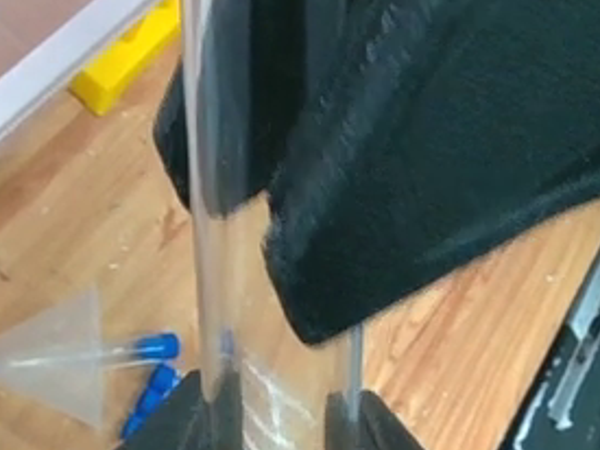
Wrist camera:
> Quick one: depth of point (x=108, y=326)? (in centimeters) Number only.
42.5
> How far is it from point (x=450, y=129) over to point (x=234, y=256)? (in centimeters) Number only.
2.9
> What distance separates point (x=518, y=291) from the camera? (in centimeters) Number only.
54.0
